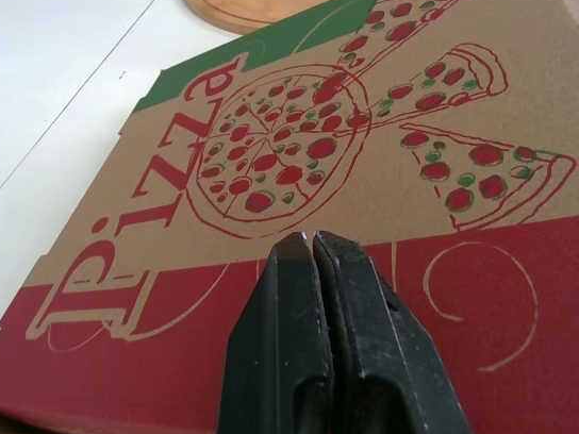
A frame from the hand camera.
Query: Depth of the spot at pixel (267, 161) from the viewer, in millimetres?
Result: 162 millimetres.
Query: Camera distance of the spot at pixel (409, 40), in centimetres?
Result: 16.1 centimetres.
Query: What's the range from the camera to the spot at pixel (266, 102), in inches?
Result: 7.4 inches.
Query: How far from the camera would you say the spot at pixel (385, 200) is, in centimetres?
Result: 11.9 centimetres.
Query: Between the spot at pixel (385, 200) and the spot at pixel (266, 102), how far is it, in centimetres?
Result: 9.2 centimetres.
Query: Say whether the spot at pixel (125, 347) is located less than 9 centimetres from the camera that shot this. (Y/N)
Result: N.
